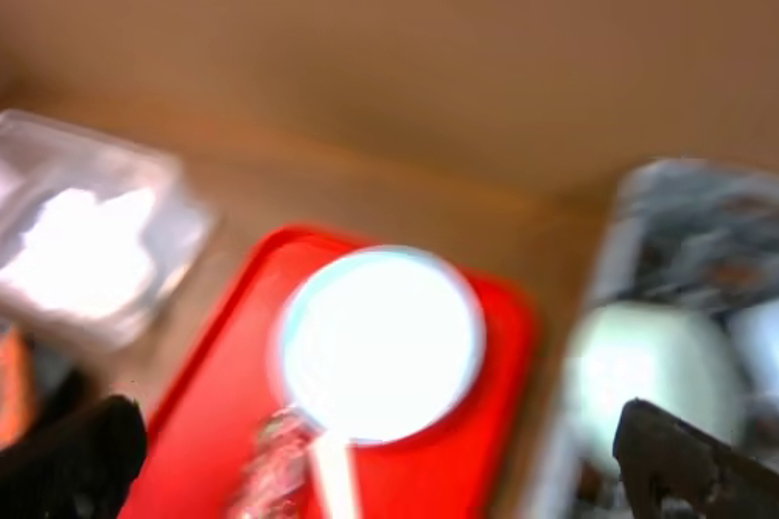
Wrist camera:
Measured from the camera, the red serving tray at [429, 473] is 0.41 meters away.
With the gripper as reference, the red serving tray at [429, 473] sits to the right.
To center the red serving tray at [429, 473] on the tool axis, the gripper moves 0.04 meters right and 0.27 meters down.
